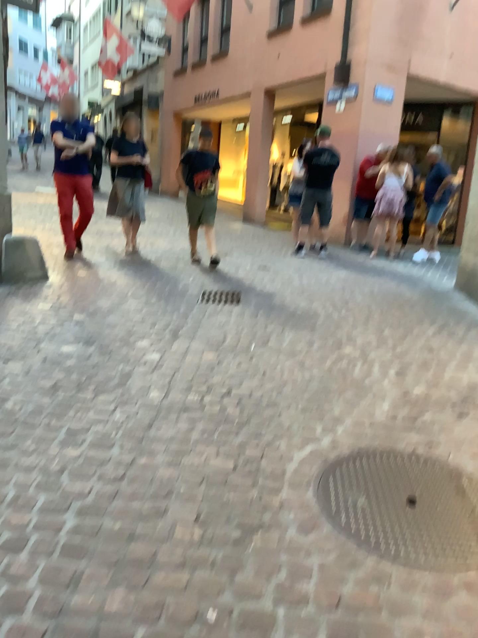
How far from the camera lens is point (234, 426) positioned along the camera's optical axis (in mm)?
2510

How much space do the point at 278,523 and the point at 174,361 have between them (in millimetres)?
1585

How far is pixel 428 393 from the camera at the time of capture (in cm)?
296

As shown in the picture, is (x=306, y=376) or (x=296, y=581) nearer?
(x=296, y=581)

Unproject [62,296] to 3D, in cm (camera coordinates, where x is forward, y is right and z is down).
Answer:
(436, -145, -13)

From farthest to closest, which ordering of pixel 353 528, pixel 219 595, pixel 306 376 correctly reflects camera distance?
pixel 306 376, pixel 353 528, pixel 219 595

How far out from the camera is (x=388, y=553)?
1712 millimetres

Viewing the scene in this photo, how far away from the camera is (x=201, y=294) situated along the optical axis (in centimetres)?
493

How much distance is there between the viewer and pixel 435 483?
2.12 meters

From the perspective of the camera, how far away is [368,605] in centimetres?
150

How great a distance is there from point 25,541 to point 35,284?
3308 millimetres

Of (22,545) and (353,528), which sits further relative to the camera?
(353,528)

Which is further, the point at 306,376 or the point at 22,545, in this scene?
the point at 306,376

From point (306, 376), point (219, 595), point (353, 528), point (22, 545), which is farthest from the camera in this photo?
point (306, 376)

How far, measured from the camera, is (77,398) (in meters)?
2.65

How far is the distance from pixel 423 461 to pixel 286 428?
0.62m

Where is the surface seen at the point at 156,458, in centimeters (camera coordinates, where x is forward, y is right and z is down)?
(219, -34, 61)

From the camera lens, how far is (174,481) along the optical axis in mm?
2055

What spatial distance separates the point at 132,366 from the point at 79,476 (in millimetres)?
1128

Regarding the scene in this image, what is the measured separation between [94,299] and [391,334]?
7.85 feet

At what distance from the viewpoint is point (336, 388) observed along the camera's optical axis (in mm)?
2979

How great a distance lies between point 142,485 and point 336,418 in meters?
1.06

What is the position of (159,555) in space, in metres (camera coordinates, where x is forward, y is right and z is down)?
(1.66, -0.25, 0.76)
